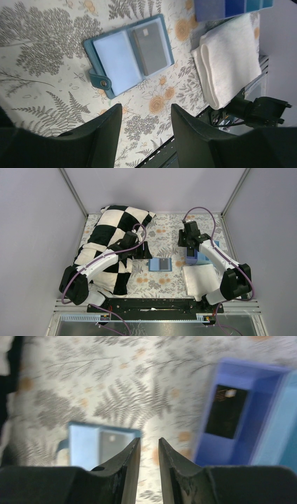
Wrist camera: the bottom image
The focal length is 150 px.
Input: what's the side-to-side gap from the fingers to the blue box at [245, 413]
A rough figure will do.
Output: right by 16 centimeters
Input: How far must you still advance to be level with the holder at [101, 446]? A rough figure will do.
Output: 8 centimeters
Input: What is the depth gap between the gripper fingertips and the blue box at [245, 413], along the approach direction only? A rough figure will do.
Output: 9 centimeters
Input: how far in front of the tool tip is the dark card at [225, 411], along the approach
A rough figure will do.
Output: 9 centimeters
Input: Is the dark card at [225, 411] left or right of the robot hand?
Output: right
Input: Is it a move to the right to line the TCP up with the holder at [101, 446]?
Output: no
